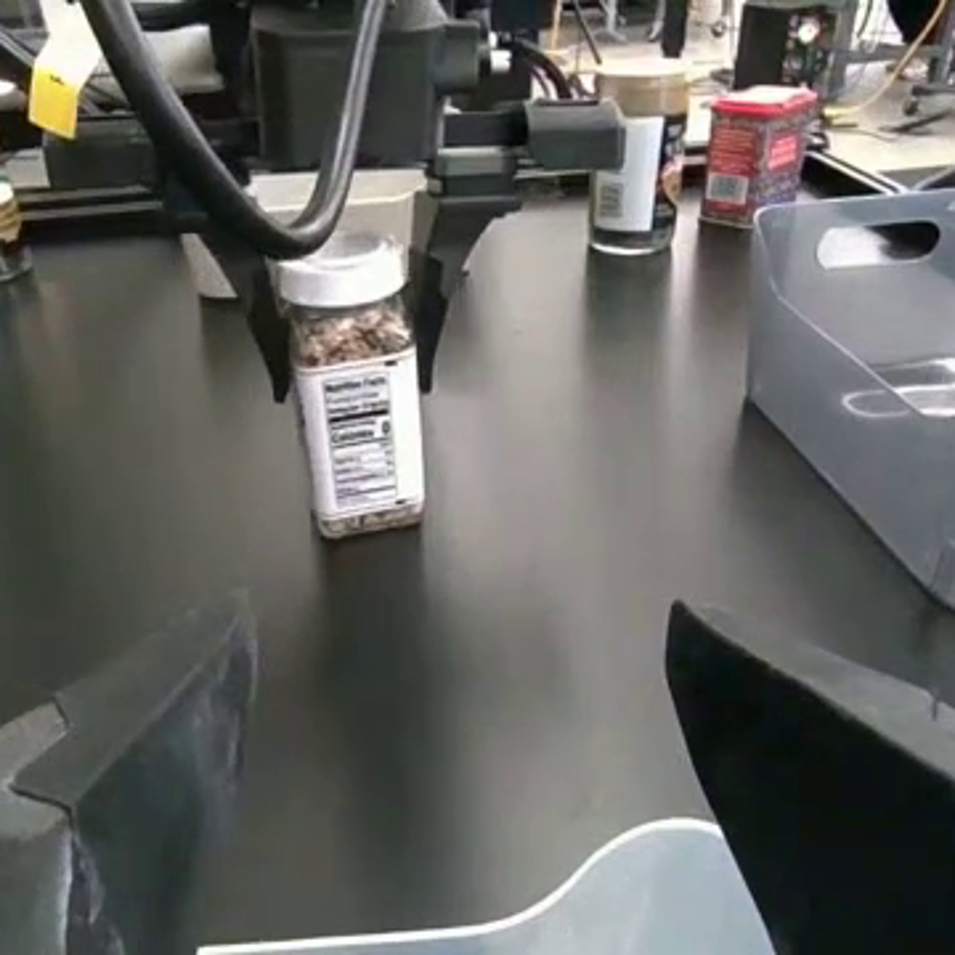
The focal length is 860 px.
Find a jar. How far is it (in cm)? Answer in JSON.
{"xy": [340, 287], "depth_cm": 28.2}
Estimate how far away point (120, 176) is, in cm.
25.7
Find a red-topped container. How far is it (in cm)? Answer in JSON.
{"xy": [765, 115], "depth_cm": 57.8}
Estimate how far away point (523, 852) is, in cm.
21.5
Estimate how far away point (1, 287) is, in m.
0.627
